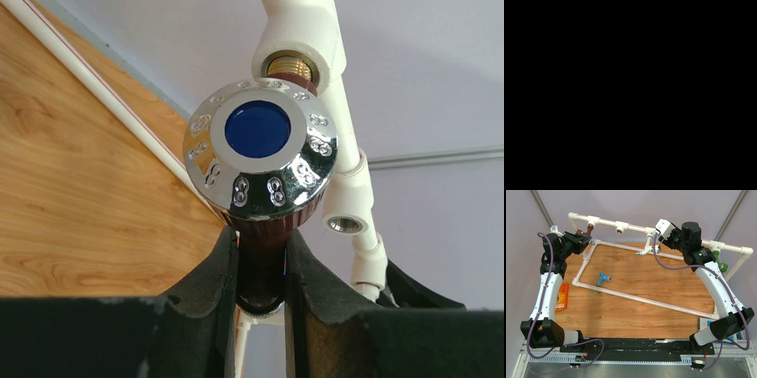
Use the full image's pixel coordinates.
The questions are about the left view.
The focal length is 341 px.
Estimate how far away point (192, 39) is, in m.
0.544
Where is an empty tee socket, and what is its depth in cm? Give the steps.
Pixel: (344, 225)
Endpoints: (328, 225), (361, 225)
Size in pixels = 361 - 328 = 33 px
True size ≈ 2.7 cm
Depth = focal length × true size / size in pixels = 341 × 2.7 / 33 = 27.9 cm
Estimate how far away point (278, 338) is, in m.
0.948
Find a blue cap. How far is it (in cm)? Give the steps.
Pixel: (258, 153)
Endpoints: (224, 129), (290, 129)
Size in pixels = 290 - 224 = 66 px
True size ≈ 1.8 cm
Depth = focal length × true size / size in pixels = 341 × 1.8 / 66 = 9.3 cm
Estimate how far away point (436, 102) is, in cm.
69.4
